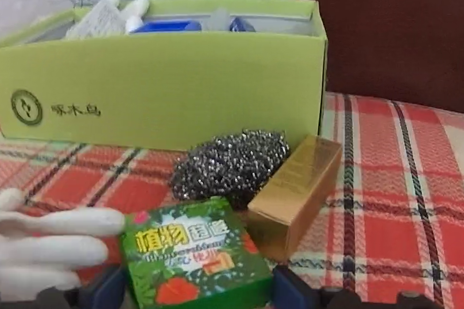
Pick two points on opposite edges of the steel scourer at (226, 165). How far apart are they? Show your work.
Physical size: about 5.1 cm
Endpoints: (180, 157), (274, 174)
Size in pixels = sqrt((274 - 180)^2 + (174 - 157)^2) = 96 px
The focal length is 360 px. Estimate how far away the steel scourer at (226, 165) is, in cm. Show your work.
Depth = focal length * physical size / size in pixels = 360 * 5.1 / 96 = 19.1 cm
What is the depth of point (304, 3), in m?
0.299
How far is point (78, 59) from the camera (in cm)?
22.9
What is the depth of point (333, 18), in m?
0.306
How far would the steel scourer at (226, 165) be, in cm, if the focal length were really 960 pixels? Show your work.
Depth = focal length * physical size / size in pixels = 960 * 5.1 / 96 = 51.0 cm
